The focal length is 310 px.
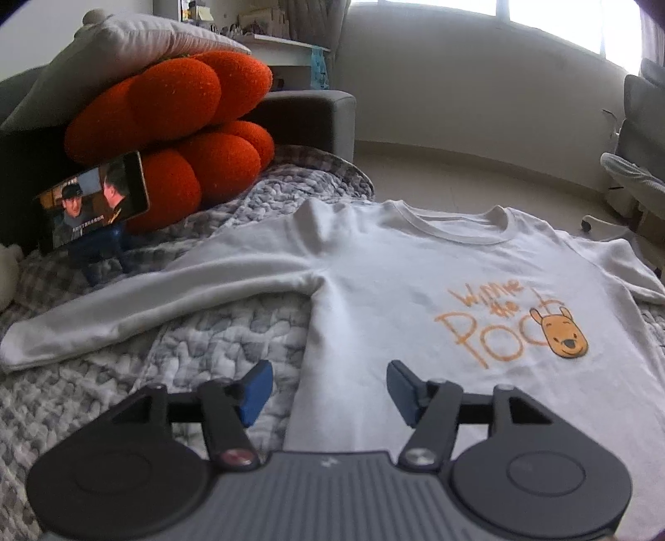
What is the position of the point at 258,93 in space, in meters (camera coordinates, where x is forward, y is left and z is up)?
(0.398, 0.107, 0.305)

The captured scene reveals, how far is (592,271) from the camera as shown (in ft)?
0.84

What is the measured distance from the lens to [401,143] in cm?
184.5

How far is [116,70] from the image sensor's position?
26.3 cm

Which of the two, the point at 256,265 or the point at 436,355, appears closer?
the point at 436,355

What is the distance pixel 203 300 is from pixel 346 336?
0.12 metres

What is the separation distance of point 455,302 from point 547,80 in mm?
2117

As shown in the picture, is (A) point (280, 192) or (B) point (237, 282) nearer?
(B) point (237, 282)

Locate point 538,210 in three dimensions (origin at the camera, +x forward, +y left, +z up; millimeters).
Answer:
(1353, -1125, 441)

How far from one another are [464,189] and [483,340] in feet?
5.12

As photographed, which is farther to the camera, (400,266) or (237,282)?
(400,266)

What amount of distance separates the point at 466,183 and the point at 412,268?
1.59m

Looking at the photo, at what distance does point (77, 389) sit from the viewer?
0.19 metres

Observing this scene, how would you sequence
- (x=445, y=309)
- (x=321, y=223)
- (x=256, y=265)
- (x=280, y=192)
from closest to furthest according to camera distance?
1. (x=445, y=309)
2. (x=256, y=265)
3. (x=321, y=223)
4. (x=280, y=192)

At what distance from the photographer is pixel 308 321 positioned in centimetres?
22.4

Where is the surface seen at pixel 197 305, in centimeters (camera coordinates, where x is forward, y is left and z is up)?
(23.6, 10.6, -1.1)

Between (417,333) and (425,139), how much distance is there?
6.441 ft

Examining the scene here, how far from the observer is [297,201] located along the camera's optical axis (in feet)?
1.38

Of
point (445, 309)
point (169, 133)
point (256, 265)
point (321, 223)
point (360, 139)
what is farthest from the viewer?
point (360, 139)

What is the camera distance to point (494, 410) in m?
0.08

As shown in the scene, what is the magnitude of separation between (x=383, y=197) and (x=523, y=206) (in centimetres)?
78.6

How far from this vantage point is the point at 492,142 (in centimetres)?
165.3

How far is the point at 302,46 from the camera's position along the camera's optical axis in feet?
3.74
